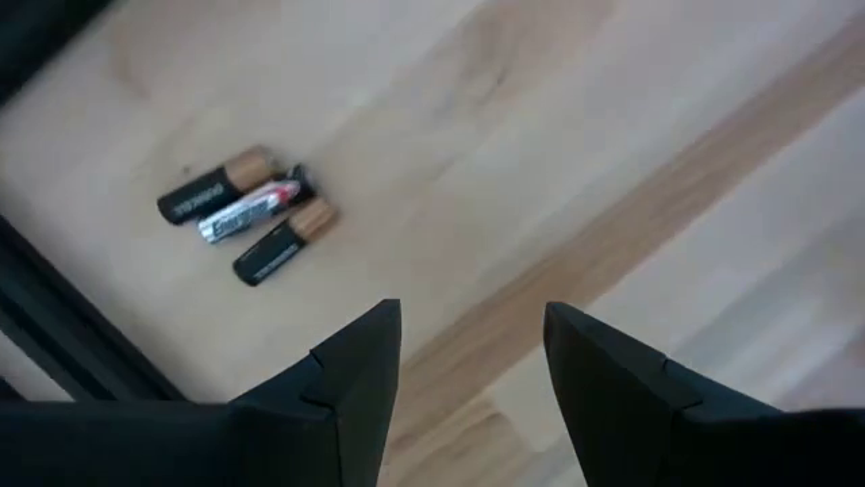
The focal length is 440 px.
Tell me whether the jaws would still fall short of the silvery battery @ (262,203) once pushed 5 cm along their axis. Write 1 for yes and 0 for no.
1
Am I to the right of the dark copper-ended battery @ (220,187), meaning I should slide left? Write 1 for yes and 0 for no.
1
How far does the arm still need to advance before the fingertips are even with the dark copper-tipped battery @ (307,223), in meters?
around 0.085 m
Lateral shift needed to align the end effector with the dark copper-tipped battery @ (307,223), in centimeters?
left by 6.6 cm
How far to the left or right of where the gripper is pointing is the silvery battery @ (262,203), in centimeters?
left by 8.3 cm
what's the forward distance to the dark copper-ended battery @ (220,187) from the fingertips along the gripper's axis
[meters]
around 0.086 m
